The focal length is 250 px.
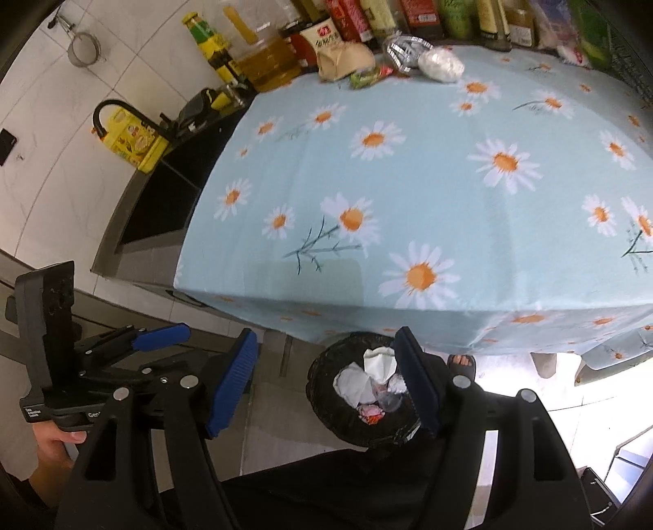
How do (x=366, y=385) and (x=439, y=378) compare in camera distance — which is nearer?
(x=439, y=378)

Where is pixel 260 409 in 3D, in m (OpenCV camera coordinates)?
(-0.314, 0.693, 1.086)

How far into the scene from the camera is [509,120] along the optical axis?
16.7cm

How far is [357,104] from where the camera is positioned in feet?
0.870

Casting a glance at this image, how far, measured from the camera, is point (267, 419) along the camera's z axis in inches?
41.39

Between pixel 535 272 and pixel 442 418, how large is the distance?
0.429 feet

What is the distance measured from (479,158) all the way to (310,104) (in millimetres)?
256

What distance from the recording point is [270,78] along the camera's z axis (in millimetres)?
380

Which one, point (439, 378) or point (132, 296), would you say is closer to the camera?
point (439, 378)

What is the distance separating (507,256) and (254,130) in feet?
1.266

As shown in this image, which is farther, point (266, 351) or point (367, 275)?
point (266, 351)

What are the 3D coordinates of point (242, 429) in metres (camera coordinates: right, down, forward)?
(-0.415, 0.815, 1.043)

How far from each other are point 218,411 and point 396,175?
210 millimetres

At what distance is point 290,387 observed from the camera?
1.067m

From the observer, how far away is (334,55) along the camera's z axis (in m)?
0.269

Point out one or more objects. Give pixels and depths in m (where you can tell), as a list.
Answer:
- crumpled beige bag (344, 58): 0.276 m
- foil ball (440, 62)

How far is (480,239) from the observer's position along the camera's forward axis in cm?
15.1

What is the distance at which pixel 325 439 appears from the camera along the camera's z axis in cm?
91.1
